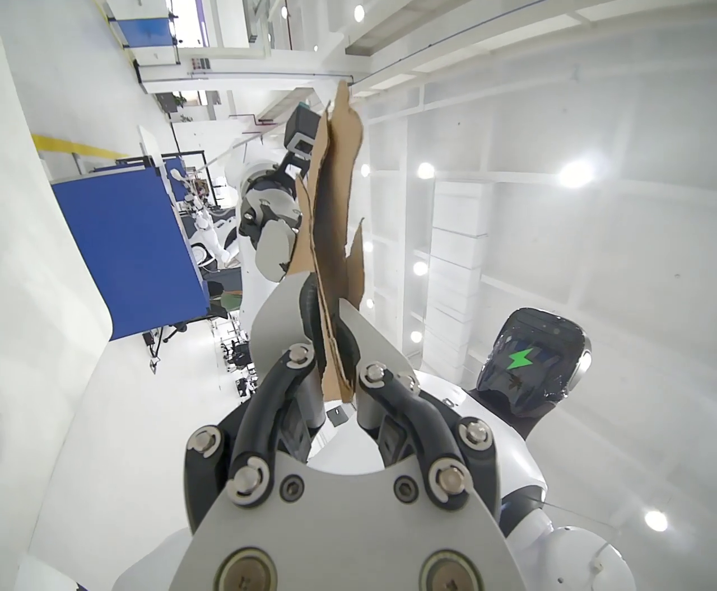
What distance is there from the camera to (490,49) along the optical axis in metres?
3.83

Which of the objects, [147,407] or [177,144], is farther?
[177,144]

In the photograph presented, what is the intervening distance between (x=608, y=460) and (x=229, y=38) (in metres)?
9.98

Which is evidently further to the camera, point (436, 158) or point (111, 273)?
point (436, 158)

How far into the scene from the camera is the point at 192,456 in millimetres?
67

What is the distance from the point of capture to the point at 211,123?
606.4 centimetres

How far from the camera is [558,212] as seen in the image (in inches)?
149.41

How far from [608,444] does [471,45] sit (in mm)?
5962

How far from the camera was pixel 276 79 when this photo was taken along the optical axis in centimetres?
563.5

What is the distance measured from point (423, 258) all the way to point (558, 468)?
4.43m

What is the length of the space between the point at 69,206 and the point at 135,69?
654.4 cm

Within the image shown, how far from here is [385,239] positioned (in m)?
6.47

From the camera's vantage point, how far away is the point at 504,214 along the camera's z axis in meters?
4.50

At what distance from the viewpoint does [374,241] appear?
22.369 ft

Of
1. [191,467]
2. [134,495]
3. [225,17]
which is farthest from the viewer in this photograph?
[225,17]

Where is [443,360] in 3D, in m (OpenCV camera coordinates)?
(2.091, 1.272, 5.885)

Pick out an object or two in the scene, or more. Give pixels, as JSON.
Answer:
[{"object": "carton", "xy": [335, 212]}]

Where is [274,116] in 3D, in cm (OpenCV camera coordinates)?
(-197.2, -496.3, 692.6)
